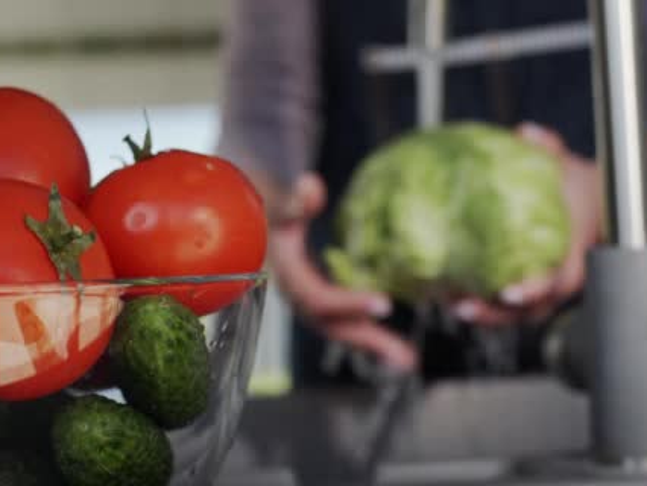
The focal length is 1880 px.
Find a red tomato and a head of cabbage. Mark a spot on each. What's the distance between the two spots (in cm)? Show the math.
Red tomato: pixel (2, 319), depth ≈ 63.6 cm
Head of cabbage: pixel (450, 216), depth ≈ 122.2 cm
Gap in the image plane ≈ 21.6 cm
Depth gap = 122.2 - 63.6 = 58.6 cm
Total distance = √(gap in the image plane² + depth gap²) = √(21.6² + 58.6²) = 62.5 cm
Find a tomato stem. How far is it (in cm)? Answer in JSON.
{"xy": [61, 239], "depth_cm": 65.0}
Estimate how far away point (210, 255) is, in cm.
68.7
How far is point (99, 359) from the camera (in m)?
0.648
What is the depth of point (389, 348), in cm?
135.5
